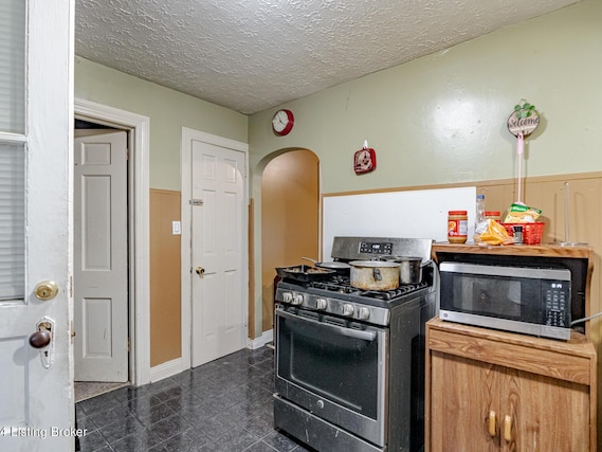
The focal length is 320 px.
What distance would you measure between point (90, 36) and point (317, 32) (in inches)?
54.6

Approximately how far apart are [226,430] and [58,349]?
1323 mm

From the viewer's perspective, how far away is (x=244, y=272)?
3337mm

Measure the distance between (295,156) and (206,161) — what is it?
47.6 inches

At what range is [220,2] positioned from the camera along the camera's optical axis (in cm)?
168

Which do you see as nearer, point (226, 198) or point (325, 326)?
point (325, 326)

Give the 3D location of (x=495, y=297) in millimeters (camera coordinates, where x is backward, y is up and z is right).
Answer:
(-1454, -327, 883)

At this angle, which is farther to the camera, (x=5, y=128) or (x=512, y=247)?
(x=512, y=247)

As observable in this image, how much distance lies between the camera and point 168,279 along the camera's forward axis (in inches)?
108

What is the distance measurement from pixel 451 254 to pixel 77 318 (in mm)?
2805

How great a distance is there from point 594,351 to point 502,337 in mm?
294

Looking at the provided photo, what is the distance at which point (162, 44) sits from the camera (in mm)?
2074

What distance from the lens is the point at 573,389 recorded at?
1227 mm

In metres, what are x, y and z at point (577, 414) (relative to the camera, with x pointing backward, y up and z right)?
(-1.22, -0.72, 1.06)

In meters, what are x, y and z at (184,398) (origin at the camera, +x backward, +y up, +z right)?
(-2.39, -1.27, -0.85)

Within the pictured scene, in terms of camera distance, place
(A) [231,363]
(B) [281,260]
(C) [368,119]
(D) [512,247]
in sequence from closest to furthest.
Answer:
(D) [512,247] → (C) [368,119] → (A) [231,363] → (B) [281,260]

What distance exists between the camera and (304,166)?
387 centimetres

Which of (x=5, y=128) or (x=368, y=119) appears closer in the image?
(x=5, y=128)

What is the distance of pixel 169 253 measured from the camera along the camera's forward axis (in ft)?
9.03

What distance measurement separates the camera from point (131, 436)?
6.45 feet

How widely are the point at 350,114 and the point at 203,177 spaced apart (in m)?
1.42

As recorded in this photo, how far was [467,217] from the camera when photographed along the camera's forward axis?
1.77 meters

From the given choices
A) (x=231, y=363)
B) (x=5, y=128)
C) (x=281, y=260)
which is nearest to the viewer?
(x=5, y=128)
